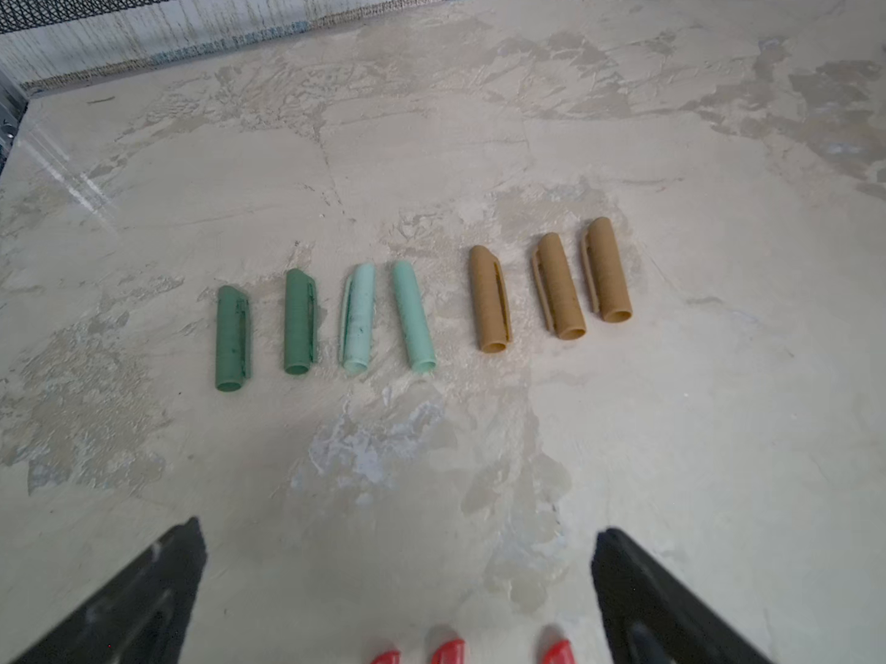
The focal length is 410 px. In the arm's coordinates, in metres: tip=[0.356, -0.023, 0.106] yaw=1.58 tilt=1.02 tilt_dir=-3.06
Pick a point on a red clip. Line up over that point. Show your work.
Red clip: at (441, 661)
Where the gripper would land: (419, 569)
Offset right in the image ≈ 0.008 m
Offset up in the image ≈ -0.028 m
Image right, in the arm's axes = (cos(yaw), sin(yaw)) = (cos(1.58), sin(1.58)) = (-0.009, 1.000)
Image up, in the arm's axes = (-sin(yaw), cos(yaw)) = (-1.000, -0.009)
Move = offset right × image right + offset up × image up = 0.008 × (-0.009, 1.000) + (-0.028) × (-1.000, -0.009) = (0.028, 0.008) m
Target = tip + move = (0.356, -0.023) + (0.028, 0.008) = (0.384, -0.015) m
Length of the move = √(0.028² + 0.008²) = 0.029 m
Lined up to begin with (within 0.02 m)? 0.029 ≥ 0.02, so no
